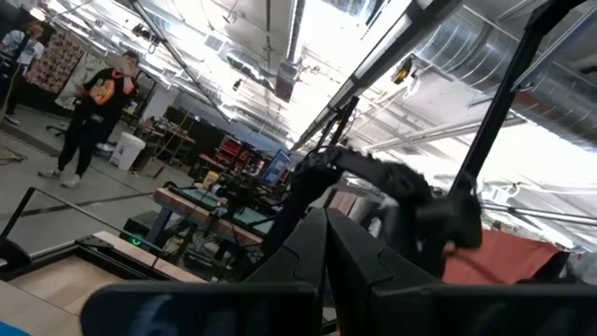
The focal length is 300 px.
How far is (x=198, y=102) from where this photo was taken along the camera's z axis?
5245mm

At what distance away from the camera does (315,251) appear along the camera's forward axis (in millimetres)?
72

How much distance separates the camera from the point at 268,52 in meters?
4.703

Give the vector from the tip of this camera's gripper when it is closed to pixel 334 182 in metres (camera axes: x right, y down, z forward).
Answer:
(0.067, 0.008, 0.574)

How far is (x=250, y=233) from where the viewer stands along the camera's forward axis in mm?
1754

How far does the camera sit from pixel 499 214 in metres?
4.546

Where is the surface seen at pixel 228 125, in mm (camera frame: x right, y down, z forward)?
(-1273, -790, 5318)

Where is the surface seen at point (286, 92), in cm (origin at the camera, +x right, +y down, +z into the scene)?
(-22.6, -129.5, 504.8)

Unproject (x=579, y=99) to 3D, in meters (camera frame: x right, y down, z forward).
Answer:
(2.019, -0.513, 2.158)

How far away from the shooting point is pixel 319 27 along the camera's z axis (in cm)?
337.1

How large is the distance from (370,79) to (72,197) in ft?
10.577

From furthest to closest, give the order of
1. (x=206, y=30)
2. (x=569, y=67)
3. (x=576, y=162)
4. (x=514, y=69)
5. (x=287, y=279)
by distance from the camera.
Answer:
(x=206, y=30), (x=576, y=162), (x=569, y=67), (x=514, y=69), (x=287, y=279)

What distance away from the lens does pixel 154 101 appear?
5190mm

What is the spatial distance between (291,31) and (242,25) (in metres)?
1.187

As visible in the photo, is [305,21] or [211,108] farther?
[211,108]

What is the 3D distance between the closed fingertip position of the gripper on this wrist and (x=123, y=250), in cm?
80.4

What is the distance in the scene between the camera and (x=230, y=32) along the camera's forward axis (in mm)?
4648

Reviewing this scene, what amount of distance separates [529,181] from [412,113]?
71.49 inches

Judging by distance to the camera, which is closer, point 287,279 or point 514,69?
point 287,279

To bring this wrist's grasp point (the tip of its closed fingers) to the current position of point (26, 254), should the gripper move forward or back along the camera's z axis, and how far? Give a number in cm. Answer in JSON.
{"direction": "forward", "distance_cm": 40.9}

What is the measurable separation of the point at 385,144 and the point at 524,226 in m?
2.386

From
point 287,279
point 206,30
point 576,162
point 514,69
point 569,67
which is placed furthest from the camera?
point 206,30

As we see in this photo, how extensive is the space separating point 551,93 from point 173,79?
5093 millimetres

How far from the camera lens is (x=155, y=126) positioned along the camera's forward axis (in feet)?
17.076

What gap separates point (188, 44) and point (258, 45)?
1.333 meters

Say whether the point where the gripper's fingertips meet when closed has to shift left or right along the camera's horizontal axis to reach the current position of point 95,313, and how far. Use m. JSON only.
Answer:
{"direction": "left", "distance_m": 0.035}
